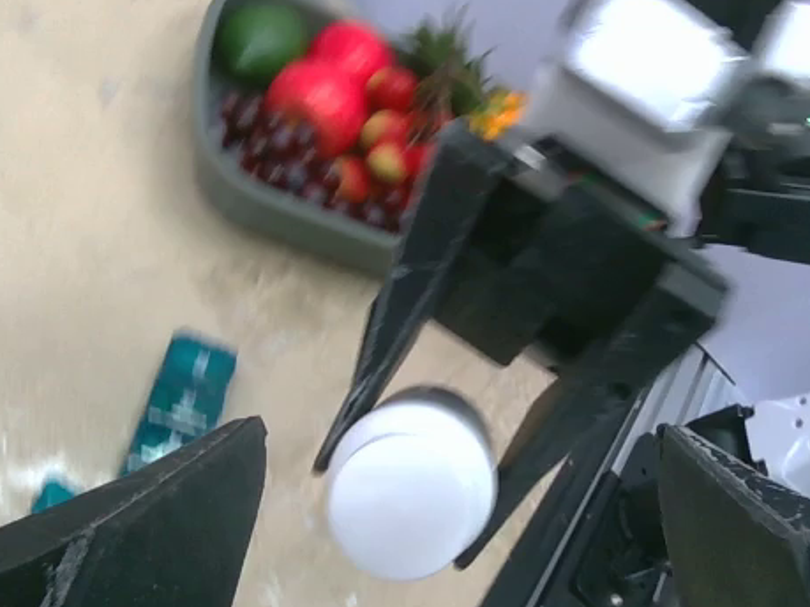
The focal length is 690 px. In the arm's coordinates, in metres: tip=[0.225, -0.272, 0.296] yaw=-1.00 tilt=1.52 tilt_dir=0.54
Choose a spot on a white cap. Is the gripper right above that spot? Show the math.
White cap: at (410, 479)
Spot straight below the gripper: (356, 507)
Gap right in the picture ≈ 0.009 m
Gap up in the picture ≈ 0.007 m
Picture right, in the arm's axes = (cos(yaw), sin(yaw)) = (cos(-1.00), sin(-1.00)) = (0.540, -0.841)
Picture up, in the arm's axes = (-sin(yaw), cos(yaw)) = (0.841, 0.540)
Move = gap right × picture right + gap up × picture up = 0.009 × (0.540, -0.841) + 0.007 × (0.841, 0.540) = (0.011, -0.004) m
Goal = tip + move = (0.225, -0.272) + (0.011, -0.004) = (0.236, -0.276) m
Length of the move = √(0.011² + (-0.004)²) = 0.012 m
Lined up (within 0.02 m)? 0.012 < 0.02, so yes
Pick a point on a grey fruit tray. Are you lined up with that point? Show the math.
Grey fruit tray: at (320, 232)
Spot straight below the gripper: (356, 507)
Gap right in the picture ≈ 0.031 m (measured parallel to the ground, though from here the point appears left of the landing spot)
Gap up in the picture ≈ 0.281 m
Picture right, in the arm's axes = (cos(yaw), sin(yaw)) = (cos(-1.00), sin(-1.00)) = (0.540, -0.841)
Picture up, in the arm's axes = (-sin(yaw), cos(yaw)) = (0.841, 0.540)
Move = gap right × picture right + gap up × picture up = 0.031 × (0.540, -0.841) + 0.281 × (0.841, 0.540) = (0.253, 0.126) m
Goal = tip + move = (0.225, -0.272) + (0.253, 0.126) = (0.478, -0.146) m
Length of the move = √(0.253² + 0.126²) = 0.283 m
Lined up (within 0.02 m)? 0.283 ≥ 0.02, so no
